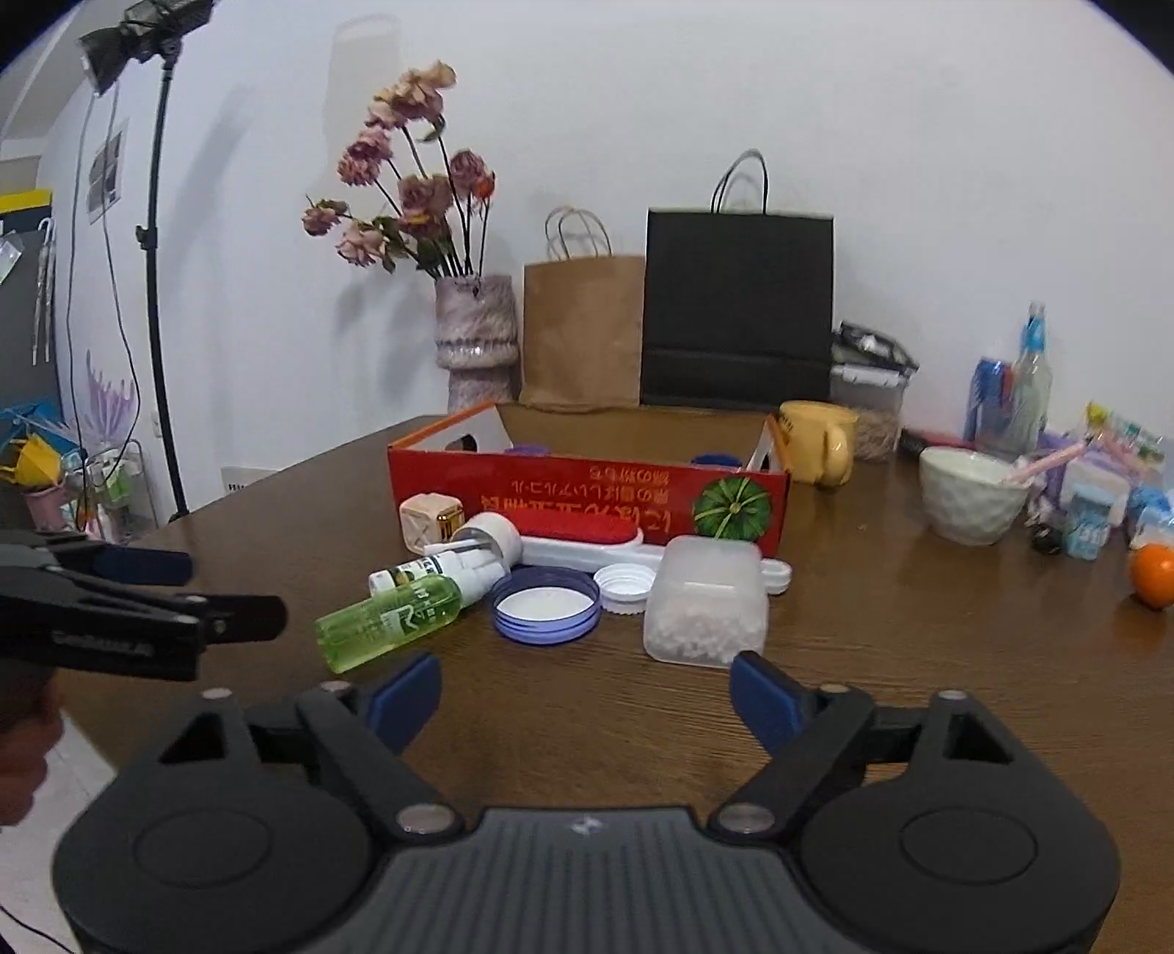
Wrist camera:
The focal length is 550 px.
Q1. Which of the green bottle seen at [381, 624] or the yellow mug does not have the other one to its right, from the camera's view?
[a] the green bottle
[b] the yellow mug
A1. [b] the yellow mug

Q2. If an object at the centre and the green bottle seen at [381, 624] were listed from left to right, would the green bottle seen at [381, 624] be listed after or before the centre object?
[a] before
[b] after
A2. [a] before

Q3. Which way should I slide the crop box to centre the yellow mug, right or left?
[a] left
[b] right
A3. [b] right

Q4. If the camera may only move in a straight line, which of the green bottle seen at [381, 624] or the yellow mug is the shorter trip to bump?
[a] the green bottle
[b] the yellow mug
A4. [a] the green bottle

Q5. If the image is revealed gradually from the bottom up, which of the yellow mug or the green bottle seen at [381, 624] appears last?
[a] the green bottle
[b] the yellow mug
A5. [b] the yellow mug

